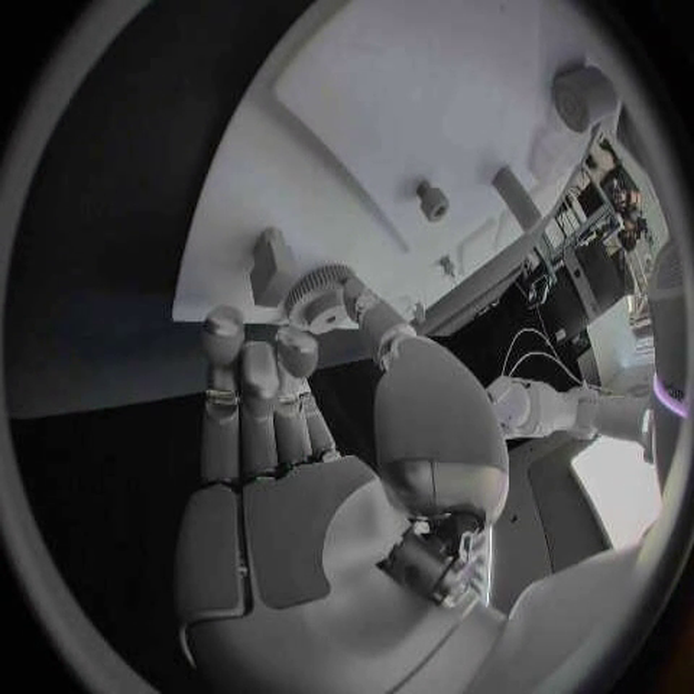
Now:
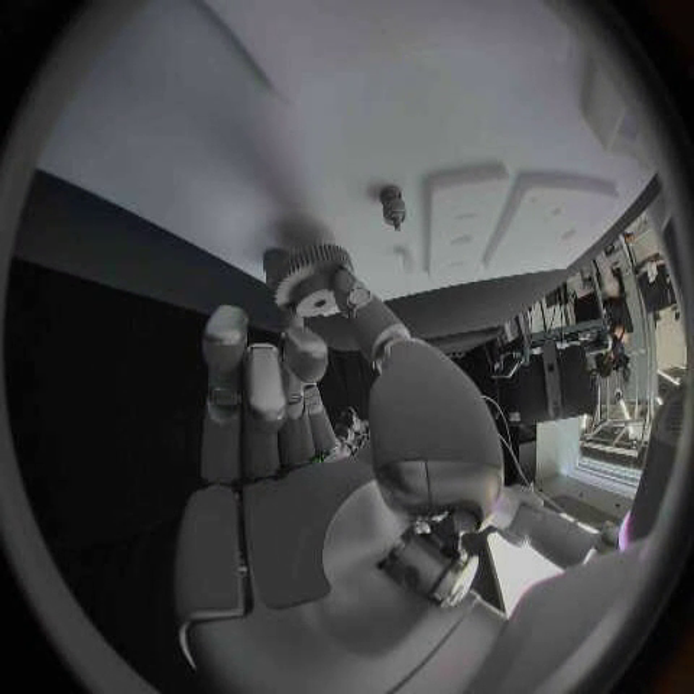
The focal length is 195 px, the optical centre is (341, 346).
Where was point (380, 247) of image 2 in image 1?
[438, 277]
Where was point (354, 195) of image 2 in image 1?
[429, 266]
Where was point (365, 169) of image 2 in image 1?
[435, 255]
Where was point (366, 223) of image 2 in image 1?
[432, 272]
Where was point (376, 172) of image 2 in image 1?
[440, 253]
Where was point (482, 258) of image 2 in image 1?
[493, 248]
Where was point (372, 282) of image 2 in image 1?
[431, 295]
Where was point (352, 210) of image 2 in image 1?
[427, 271]
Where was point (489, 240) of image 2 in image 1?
[495, 241]
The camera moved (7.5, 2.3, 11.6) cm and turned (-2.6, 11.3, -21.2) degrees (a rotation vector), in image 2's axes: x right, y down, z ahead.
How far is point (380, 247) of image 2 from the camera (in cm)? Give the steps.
Same point in image 1: (438, 277)
Lens distortion: too large to triangulate
Estimated depth ~ 15.7 cm
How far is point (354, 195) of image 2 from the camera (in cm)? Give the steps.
Same point in image 1: (429, 266)
Lens distortion: too large to triangulate
Estimated depth ~ 10.4 cm
